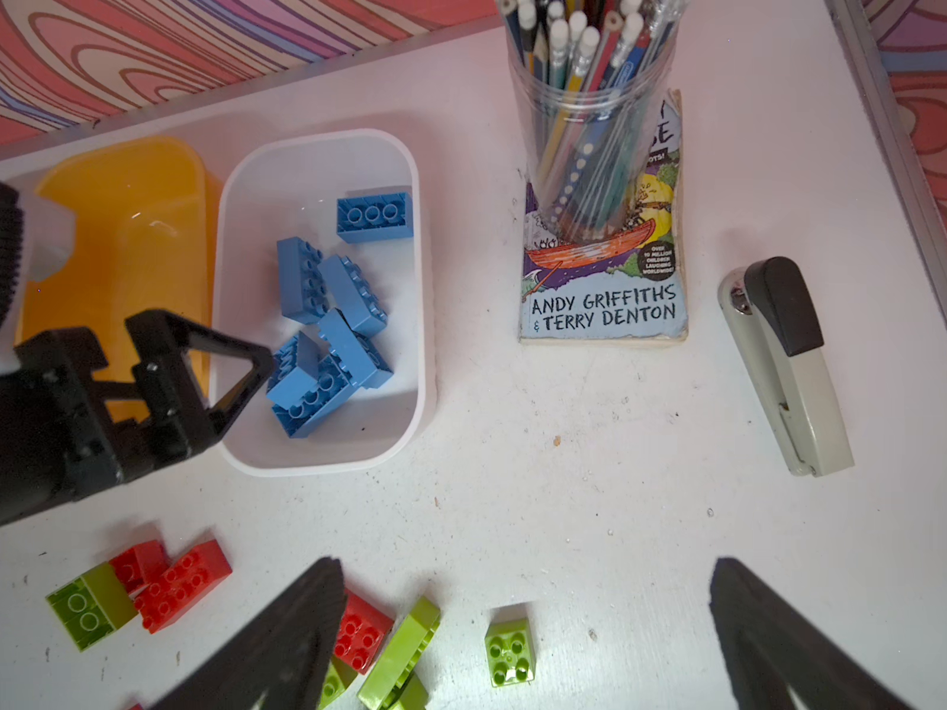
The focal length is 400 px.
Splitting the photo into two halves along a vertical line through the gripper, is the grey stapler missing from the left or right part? left
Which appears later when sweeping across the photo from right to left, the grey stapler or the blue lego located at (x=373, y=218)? the blue lego
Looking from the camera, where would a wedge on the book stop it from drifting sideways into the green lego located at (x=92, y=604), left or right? left
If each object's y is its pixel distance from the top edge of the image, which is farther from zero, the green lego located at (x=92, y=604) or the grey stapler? the green lego
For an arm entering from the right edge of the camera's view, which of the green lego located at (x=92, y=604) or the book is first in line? the book
